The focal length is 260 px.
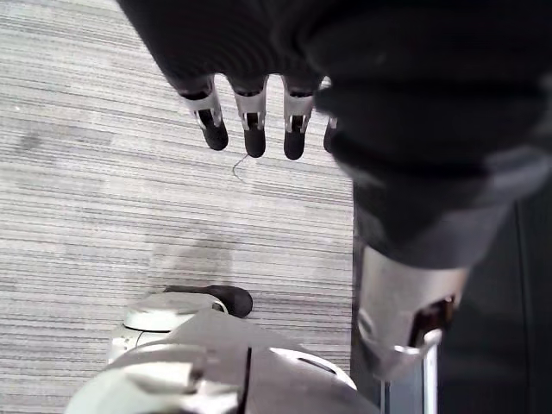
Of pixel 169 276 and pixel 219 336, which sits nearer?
pixel 219 336

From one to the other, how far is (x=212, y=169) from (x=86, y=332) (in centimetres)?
40.5

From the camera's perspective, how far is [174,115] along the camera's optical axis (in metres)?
0.611

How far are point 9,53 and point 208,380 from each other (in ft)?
2.707

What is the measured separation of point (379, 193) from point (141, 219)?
1.917 ft

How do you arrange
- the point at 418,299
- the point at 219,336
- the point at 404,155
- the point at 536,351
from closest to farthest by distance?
the point at 404,155 → the point at 418,299 → the point at 219,336 → the point at 536,351

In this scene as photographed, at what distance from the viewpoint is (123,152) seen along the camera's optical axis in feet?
1.879

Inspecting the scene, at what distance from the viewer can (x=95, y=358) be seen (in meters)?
0.492

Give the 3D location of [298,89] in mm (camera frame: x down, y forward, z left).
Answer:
(-62, 129, -7)

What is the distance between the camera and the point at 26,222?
512mm

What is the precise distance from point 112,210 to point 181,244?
158 mm

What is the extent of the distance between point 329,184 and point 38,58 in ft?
2.335

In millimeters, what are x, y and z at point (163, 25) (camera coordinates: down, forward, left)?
(-52, 72, 33)

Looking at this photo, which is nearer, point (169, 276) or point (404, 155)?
point (404, 155)

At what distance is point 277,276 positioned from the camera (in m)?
0.579

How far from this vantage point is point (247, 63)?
81mm

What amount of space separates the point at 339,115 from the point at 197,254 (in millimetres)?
541

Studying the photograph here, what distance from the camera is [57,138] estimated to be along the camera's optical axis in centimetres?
54.9

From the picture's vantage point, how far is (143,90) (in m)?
0.607

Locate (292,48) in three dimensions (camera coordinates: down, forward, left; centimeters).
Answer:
(-4.4, 6.9, -0.2)

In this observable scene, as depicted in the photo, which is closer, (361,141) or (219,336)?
(361,141)

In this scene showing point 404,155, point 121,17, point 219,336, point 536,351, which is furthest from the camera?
point 121,17

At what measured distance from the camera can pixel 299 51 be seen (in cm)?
6.8
